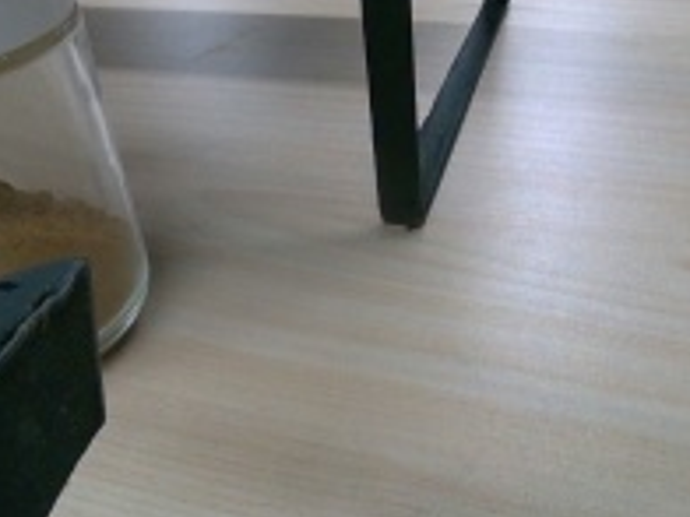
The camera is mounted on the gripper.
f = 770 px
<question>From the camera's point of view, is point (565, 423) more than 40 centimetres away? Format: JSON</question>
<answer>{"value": false}</answer>
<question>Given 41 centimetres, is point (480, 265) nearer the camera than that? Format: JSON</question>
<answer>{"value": true}</answer>
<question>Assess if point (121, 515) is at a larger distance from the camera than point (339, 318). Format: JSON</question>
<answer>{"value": false}</answer>
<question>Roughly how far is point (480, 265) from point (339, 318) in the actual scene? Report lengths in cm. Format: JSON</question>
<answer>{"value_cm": 5.6}</answer>
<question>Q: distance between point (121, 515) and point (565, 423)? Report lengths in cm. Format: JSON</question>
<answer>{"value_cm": 12.1}</answer>
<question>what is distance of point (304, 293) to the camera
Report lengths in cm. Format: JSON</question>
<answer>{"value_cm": 26.3}</answer>
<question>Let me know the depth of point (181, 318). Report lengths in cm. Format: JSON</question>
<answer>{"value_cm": 25.6}</answer>
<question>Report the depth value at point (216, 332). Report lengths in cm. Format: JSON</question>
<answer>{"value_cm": 25.0}</answer>
